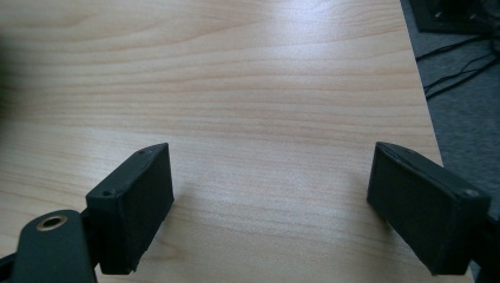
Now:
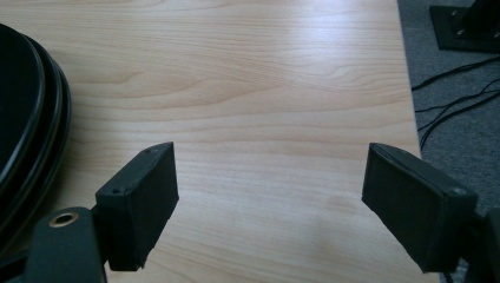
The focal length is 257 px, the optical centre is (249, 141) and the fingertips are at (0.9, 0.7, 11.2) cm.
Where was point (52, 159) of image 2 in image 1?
out of view
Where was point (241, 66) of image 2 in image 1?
[212, 4]
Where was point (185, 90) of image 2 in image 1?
[147, 30]
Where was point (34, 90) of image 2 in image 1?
out of view
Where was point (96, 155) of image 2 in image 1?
[34, 102]
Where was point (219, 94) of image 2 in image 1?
[187, 33]
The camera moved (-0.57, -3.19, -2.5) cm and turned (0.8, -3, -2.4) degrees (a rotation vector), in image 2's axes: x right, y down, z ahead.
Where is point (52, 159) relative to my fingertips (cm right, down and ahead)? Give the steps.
Match in image 1: out of view, so can't triangulate
Depth by eye ≈ 13.1 cm
Right of the camera ≈ -10.2 cm
Down from the camera ≈ 1.0 cm
Offset = (right, down, depth) - fingertips = (-10.2, 1.0, 13.1) - (0.9, 0.7, 11.2) = (-11.1, 0.3, 1.9) cm
Between the fingers? no
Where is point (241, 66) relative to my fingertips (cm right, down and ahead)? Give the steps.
Match in image 1: (212, 4)
Lens distortion: small
With the camera's turn undone = (212, 4) rotated by (-0.8, 3, 2.4) degrees = (231, 8)
Parallax in y = 8 - 66 = -58 px
Pixels from centre = 8 - 141 = -133 px
Depth = (focal length · move down - pixels from centre · move ahead) / parallax = (257 · (-3.19) - (-133) · (-2.5)) / (-58) = (-819.83 - 332.5) / (-58) = -1152.33 / (-58) = 19.9 cm
Right of the camera = (x - centre x) · depth / focal length = (241 - 249) · 19.9 / 257 = -0.6 cm
Down from the camera = (y - centre y) · depth / focal length = (66 - 141) · 19.9 / 257 = -5.8 cm
Offset = (right, down, depth) - fingertips = (-0.6, -5.8, 19.9) - (0.9, 0.7, 11.2) = (-1.5, -6.5, 8.7) cm
Between the fingers? no
